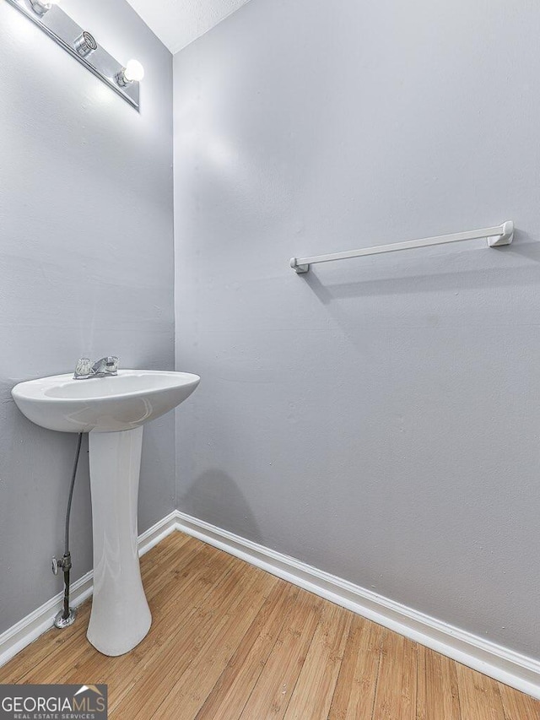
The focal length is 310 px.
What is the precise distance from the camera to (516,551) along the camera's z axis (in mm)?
849

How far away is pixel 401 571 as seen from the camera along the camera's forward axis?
3.29 ft

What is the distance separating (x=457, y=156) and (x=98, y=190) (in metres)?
1.18

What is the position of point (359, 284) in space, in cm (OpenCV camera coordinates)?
(30, -25, 103)

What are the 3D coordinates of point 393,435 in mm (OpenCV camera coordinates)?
(398, 242, 999)

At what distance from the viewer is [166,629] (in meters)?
1.01

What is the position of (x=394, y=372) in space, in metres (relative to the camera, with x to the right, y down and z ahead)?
(0.40, 0.04, 0.99)

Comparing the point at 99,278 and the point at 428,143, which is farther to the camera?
the point at 99,278

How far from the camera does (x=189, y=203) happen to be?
1400 mm

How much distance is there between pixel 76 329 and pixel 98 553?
0.72 meters

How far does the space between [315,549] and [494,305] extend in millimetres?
1015

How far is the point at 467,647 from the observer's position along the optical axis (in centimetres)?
91

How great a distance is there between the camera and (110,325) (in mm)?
1179

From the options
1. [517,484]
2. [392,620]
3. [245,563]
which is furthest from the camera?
[245,563]

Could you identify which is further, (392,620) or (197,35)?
(197,35)

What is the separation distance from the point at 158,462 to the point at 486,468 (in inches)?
49.8

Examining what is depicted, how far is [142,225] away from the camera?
51.1 inches

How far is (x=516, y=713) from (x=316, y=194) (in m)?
1.58

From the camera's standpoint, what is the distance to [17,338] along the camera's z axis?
3.00 ft

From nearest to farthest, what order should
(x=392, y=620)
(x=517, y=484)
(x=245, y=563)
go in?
(x=517, y=484)
(x=392, y=620)
(x=245, y=563)

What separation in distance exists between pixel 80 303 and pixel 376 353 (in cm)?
102

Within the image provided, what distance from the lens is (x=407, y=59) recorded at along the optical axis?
3.05 ft

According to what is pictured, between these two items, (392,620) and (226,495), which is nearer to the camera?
(392,620)
